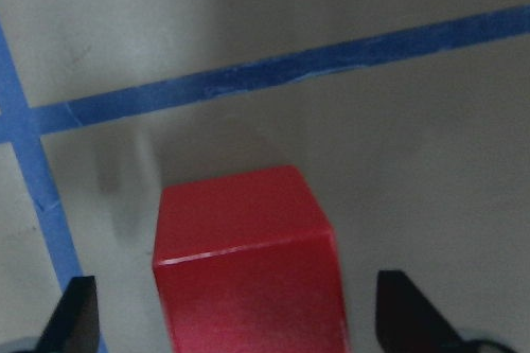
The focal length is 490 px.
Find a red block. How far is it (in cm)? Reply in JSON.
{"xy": [246, 267], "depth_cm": 13.0}
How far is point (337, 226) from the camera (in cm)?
18.2
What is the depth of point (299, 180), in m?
0.161
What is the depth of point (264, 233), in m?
0.133
